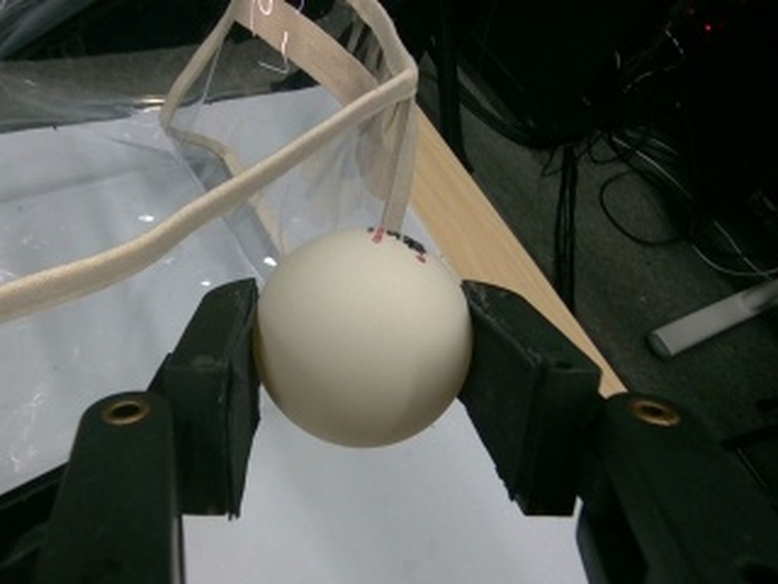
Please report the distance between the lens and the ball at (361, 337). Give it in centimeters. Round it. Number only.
8
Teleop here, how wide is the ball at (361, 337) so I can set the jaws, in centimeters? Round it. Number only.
4
